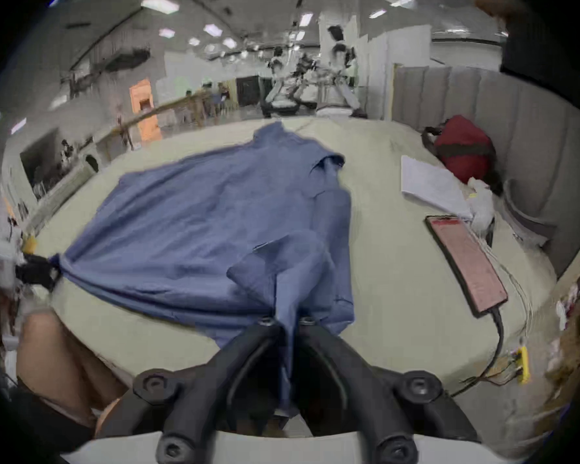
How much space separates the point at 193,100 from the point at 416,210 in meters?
2.11

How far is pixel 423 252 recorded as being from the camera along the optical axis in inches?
7.31

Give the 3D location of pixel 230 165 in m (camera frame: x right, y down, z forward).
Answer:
(-0.130, -0.147, 0.375)

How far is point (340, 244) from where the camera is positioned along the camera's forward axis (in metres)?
0.19

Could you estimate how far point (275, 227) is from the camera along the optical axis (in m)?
0.22

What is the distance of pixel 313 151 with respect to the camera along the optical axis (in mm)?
376

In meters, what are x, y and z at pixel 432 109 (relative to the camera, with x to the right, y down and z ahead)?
(0.575, -0.492, 0.488)

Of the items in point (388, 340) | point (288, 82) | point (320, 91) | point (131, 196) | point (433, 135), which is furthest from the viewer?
point (320, 91)

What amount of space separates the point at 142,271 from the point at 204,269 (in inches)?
3.47

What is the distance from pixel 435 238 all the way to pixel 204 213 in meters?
0.33

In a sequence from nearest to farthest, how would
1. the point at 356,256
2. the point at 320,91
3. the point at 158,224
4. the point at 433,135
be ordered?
the point at 356,256 < the point at 158,224 < the point at 433,135 < the point at 320,91

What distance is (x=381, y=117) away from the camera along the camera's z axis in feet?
8.61

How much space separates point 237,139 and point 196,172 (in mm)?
267

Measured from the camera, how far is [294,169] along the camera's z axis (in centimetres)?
33.2

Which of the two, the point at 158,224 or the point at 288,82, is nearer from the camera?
the point at 158,224

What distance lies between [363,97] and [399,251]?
4417 millimetres

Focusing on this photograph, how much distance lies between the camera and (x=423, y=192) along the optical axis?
0.27 m

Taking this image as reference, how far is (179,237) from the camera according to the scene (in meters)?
0.21

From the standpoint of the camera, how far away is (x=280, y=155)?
0.39 m

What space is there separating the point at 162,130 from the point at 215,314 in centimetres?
796.5

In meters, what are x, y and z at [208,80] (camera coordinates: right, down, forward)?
(-3.020, -5.655, 4.935)

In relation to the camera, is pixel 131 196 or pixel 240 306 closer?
pixel 240 306

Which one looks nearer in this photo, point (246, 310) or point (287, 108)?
point (246, 310)
